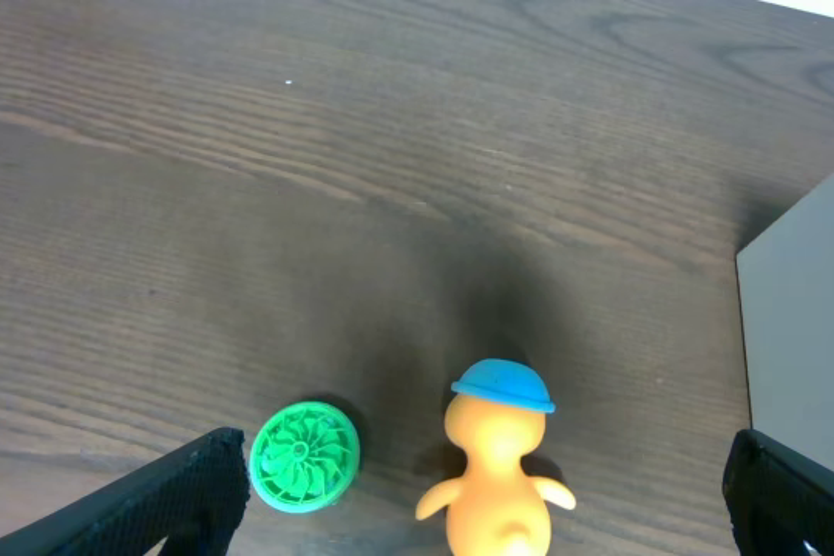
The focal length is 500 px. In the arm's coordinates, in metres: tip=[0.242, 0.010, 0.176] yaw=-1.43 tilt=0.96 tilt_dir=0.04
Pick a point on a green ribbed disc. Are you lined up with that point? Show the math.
Green ribbed disc: pixel (305, 454)
Spot straight below the gripper: (429, 510)
Gap right in the picture ≈ -0.061 m
Gap up in the picture ≈ 0.024 m
Picture right, in the arm's axes = (cos(yaw), sin(yaw)) = (cos(-1.43), sin(-1.43)) = (0.140, -0.990)
Picture up, in the arm's axes = (-sin(yaw), cos(yaw)) = (0.990, 0.140)
Move = gap right * picture right + gap up * picture up = -0.061 * (0.140, -0.990) + 0.024 * (0.990, 0.140) = (0.015, 0.064) m
New position = tip + move = (0.242, 0.010) + (0.015, 0.064) = (0.257, 0.074) m
Distance to move = sqrt(0.015^2 + 0.064^2) = 0.066 m
Lined up (within 0.02 m)? 0.066 >= 0.02, so no
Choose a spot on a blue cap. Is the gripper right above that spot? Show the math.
Blue cap: pixel (504, 383)
Spot straight below the gripper: (429, 510)
Gap right in the picture ≈ 0.033 m
Gap up in the picture ≈ 0.057 m
Picture right, in the arm's axes = (cos(yaw), sin(yaw)) = (cos(-1.43), sin(-1.43)) = (0.140, -0.990)
Picture up, in the arm's axes = (-sin(yaw), cos(yaw)) = (0.990, 0.140)
Move = gap right * picture right + gap up * picture up = 0.033 * (0.140, -0.990) + 0.057 * (0.990, 0.140) = (0.061, -0.025) m
New position = tip + move = (0.242, 0.010) + (0.061, -0.025) = (0.303, -0.015) m
Distance to move = sqrt(0.061^2 + (-0.025)^2) = 0.066 m
Lined up (within 0.02 m)? 0.066 >= 0.02, so no
